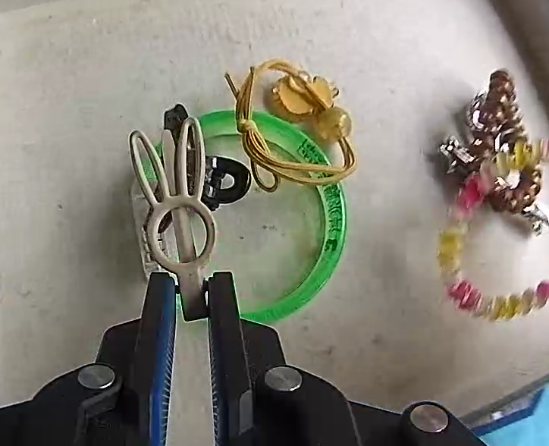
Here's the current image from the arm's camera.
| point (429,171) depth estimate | 192 mm |
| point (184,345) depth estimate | 163 mm |
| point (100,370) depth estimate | 79 mm |
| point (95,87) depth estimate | 178 mm |
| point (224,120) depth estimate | 172 mm |
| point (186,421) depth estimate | 158 mm |
